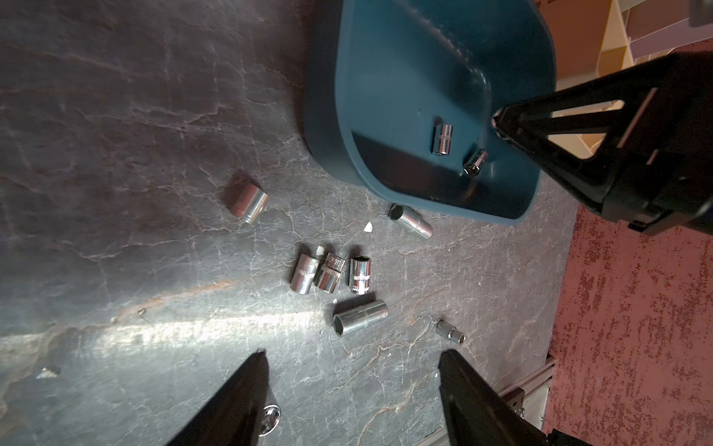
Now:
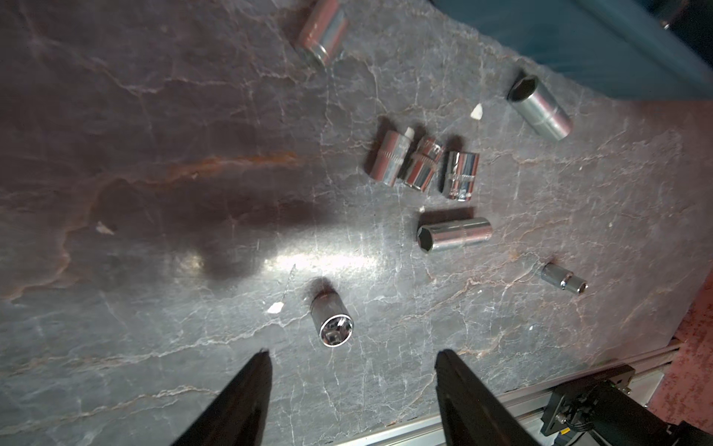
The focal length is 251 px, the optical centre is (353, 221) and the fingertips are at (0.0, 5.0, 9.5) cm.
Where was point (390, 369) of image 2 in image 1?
[319, 441]
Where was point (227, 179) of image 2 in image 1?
[170, 310]
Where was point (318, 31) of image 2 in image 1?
[247, 205]
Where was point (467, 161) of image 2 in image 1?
[362, 267]
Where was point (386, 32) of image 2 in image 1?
[297, 190]
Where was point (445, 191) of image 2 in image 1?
[351, 286]
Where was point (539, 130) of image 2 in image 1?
[413, 234]
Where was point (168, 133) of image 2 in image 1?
[121, 284]
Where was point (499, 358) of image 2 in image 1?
[414, 407]
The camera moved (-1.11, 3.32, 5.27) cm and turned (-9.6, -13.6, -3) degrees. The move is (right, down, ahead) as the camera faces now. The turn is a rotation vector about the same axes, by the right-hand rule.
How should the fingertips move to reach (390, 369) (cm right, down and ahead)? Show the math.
In image 1: (319, 441)
Lens distortion: small
Without the rotation = (319, 441) rotated by (9.6, 13.6, 3) degrees = (370, 374)
Parallax in x = 370 - 390 = -20 px
Pixels from centre = 370 - 353 = 17 px
Depth = (focal length * move right - pixels from centre * move ahead) / parallax = (251 * (-1.11) - 17 * 5.27) / (-20) = (-278.61 - 89.59) / (-20) = -368.2 / (-20) = 18.4 cm
Right of the camera ≈ 2.8 cm
Down from the camera ≈ 10.2 cm
From the fingertips = (right, down, depth) - fingertips = (2.8, 10.2, 18.4) - (0.0, 5.0, 9.5) = (2.8, 5.2, 8.9) cm
Between the fingers? no
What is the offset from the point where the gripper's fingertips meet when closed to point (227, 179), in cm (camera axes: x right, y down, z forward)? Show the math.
In image 1: (170, 310)
Lens distortion: small, but non-square pixels can throw off triangulation
Depth ≈ 11.1 cm
Right of the camera ≈ -5.6 cm
Down from the camera ≈ -1.7 cm
From the fingertips = (right, down, depth) - fingertips = (-5.6, -1.7, 11.1) - (0.0, 5.0, 9.5) = (-5.6, -6.7, 1.6) cm
Between the fingers? no
